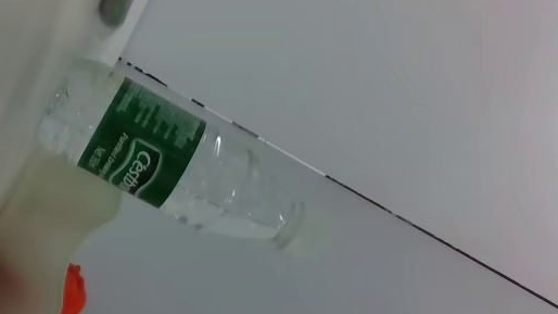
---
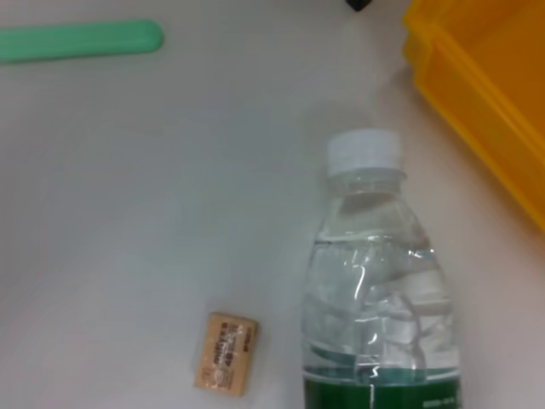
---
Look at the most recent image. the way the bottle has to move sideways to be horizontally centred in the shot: left.
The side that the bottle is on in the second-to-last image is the left.
